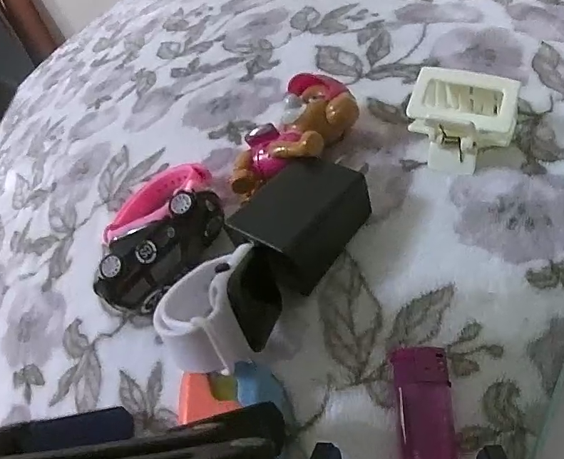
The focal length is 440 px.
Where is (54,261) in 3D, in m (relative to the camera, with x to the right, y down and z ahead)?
(-0.160, 0.011, 0.277)

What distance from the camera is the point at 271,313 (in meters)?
0.17

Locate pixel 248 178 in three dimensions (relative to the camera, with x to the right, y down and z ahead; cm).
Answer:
(-1.6, -2.5, 20.8)

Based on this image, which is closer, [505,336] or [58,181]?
[505,336]

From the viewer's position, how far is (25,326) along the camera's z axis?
0.26 meters

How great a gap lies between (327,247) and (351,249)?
15 millimetres

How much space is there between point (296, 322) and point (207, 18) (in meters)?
0.38

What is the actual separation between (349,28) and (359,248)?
0.21 meters

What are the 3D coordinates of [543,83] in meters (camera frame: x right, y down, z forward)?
(0.145, -0.097, 0.220)

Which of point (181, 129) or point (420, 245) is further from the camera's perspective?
point (181, 129)

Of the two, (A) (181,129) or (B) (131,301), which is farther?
(A) (181,129)

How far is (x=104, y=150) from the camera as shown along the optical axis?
33.4 centimetres

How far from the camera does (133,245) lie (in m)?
0.20

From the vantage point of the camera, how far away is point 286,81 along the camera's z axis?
0.29 m

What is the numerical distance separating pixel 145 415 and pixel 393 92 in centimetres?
21.7

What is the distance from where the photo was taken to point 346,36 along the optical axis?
12.10 inches

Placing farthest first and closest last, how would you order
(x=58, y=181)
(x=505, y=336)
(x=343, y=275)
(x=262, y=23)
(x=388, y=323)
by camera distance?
(x=262, y=23) > (x=58, y=181) > (x=343, y=275) > (x=388, y=323) > (x=505, y=336)

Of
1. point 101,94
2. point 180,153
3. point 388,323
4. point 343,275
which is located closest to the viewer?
point 388,323

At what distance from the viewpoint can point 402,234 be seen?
18.7 centimetres

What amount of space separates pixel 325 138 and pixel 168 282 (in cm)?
10.2

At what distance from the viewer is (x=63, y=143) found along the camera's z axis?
38.2 centimetres

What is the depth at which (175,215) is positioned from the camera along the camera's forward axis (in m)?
0.20
